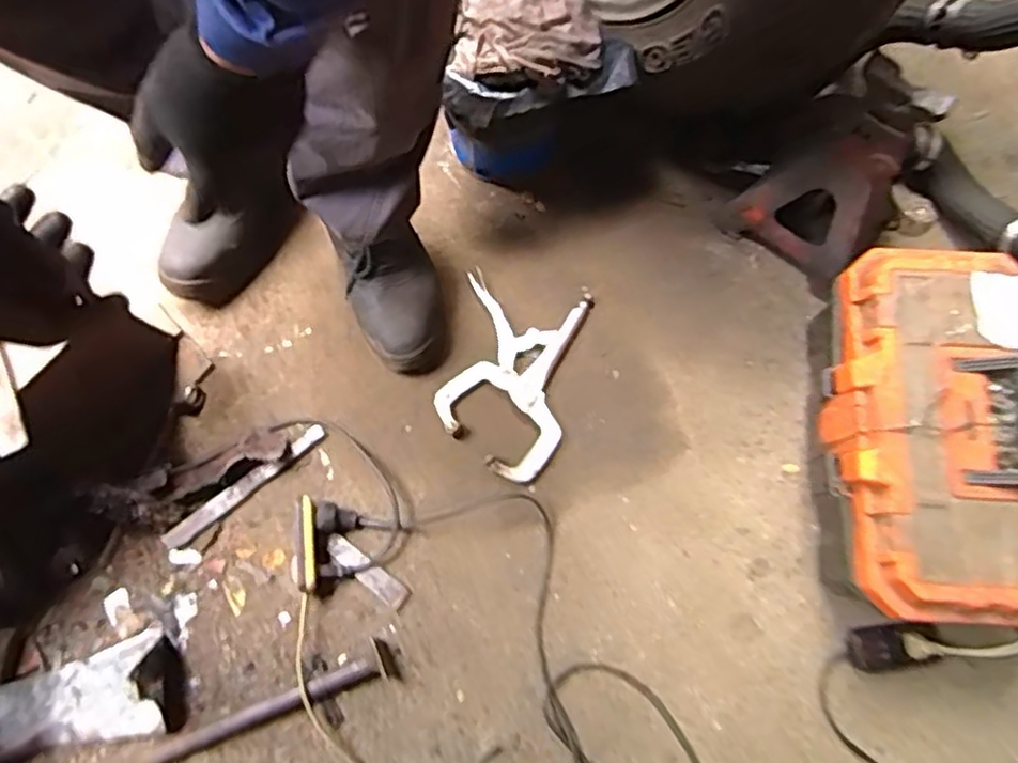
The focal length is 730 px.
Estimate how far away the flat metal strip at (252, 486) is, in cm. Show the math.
Edge pixels: (165, 547), (322, 428)
Physical span ≈ 24.8 cm
Span in the image = √((322 - 165)² + (547 - 428)²) = 197 px
Distance from the camera = focal length × physical span / span in the image = 730 × 24.8 / 197 = 91.9 cm
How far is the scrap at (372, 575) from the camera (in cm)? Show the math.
Edge pixels: (328, 542), (405, 603)
Physical span ≈ 11.9 cm
Span in the image = √((405 - 328)² + (603 - 542)²) = 98 px
Distance from the camera = focal length × physical span / span in the image = 730 × 11.9 / 98 = 88.6 cm
